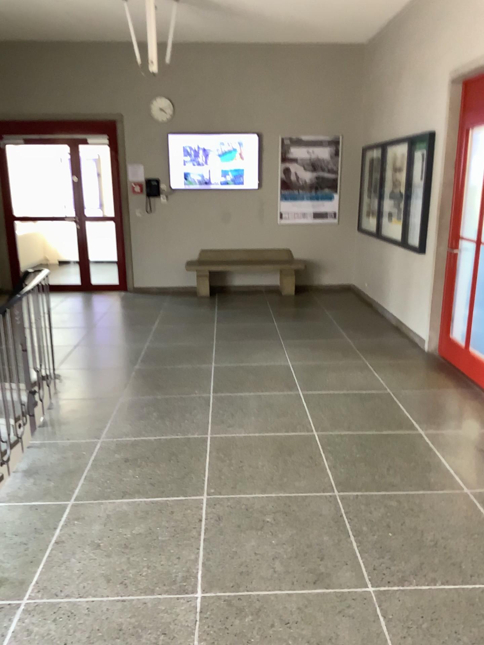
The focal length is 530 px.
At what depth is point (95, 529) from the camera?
252 centimetres

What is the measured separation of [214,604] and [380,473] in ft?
4.20

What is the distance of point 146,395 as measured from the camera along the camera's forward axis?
4059 millimetres

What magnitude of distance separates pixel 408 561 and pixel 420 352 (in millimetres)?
2947

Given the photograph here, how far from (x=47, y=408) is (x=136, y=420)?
0.71 m

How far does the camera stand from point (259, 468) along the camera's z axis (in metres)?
3.04

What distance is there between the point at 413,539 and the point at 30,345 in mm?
2480

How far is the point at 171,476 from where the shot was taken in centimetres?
297

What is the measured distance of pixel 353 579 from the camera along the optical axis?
7.16 ft

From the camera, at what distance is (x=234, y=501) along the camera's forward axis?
2.73 meters

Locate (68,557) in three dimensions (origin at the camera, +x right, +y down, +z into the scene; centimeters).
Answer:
(-76, 106, 234)

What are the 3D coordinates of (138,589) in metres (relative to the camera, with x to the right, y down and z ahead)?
(-0.41, 1.10, 2.14)

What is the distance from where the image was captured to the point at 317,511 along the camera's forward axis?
263 cm

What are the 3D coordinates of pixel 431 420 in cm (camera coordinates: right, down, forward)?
(129, 71, 361)

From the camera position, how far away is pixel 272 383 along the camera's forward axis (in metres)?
4.28

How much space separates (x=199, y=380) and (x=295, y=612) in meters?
2.45

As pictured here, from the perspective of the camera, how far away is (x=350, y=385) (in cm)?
423

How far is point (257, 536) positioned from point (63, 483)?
1.13 m
